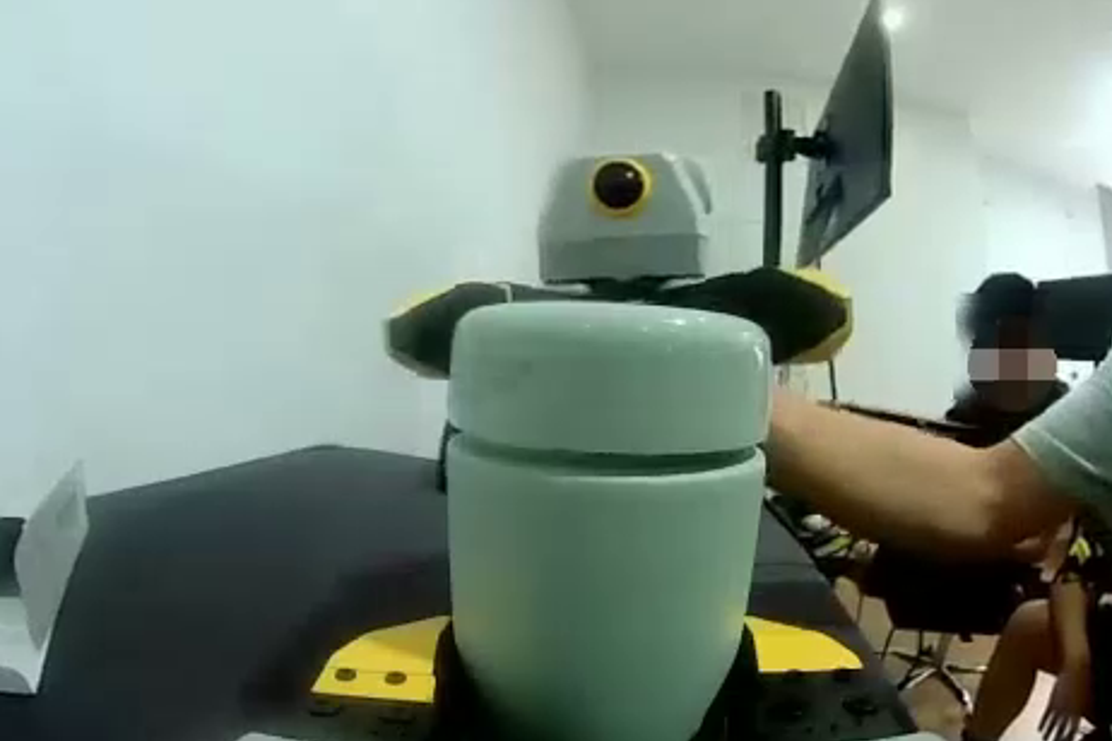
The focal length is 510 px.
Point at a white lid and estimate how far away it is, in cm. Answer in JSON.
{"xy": [552, 376], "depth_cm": 7.2}
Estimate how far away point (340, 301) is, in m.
0.759
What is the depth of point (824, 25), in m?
1.526
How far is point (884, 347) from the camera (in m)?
2.094
